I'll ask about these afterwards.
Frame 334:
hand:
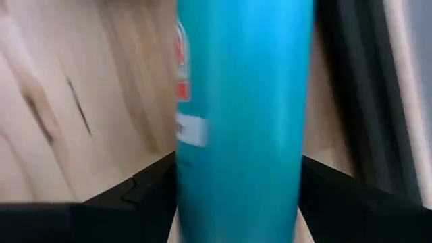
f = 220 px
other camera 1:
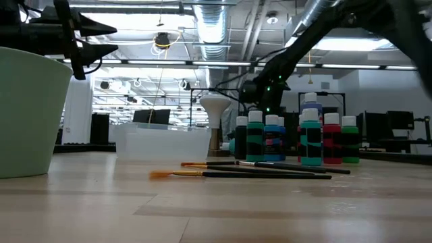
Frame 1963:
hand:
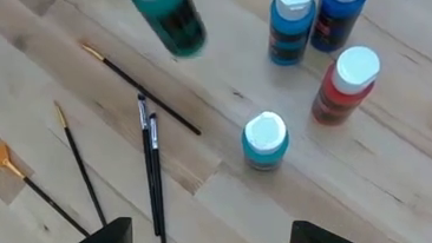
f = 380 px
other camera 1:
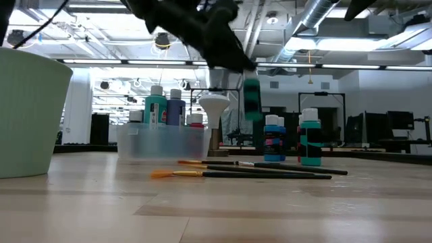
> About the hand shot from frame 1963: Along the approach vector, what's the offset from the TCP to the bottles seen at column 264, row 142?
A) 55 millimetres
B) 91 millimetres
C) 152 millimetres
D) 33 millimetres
C
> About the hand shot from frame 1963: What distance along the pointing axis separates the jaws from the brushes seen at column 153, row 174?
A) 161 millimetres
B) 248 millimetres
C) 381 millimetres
B
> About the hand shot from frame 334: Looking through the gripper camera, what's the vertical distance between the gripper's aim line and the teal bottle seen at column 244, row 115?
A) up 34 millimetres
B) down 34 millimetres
A
